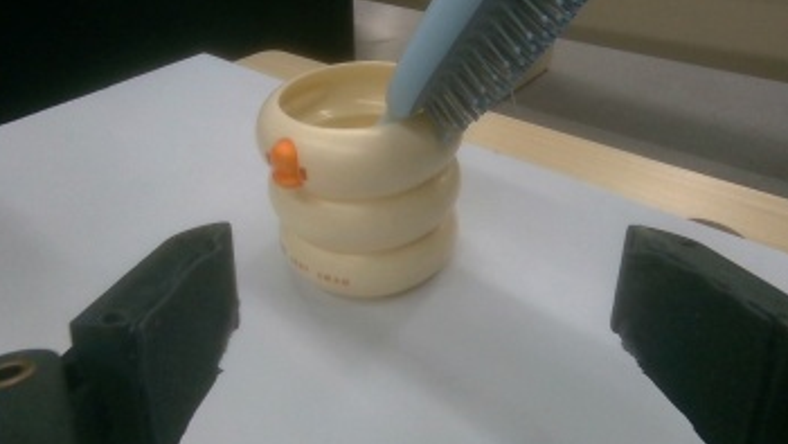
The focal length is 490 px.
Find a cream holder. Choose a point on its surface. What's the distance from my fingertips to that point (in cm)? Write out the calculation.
Where the fingertips would meet: at (418, 244), depth: about 11.2 cm
Cream holder: at (365, 172), depth: about 21.7 cm
Forward = object depth - fingertip depth = 21.7 - 11.2 = 10.5 cm
Right of the fingertips: about -1.5 cm
Down from the fingertips: about -2.6 cm
Total distance = sqrt(forward^2 + right^2 + down^2) = sqrt(10.5^2 + (-1.5)^2 + (-2.6)^2) = 10.9 cm
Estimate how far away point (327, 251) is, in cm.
25.2
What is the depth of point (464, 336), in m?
0.248
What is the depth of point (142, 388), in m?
0.066
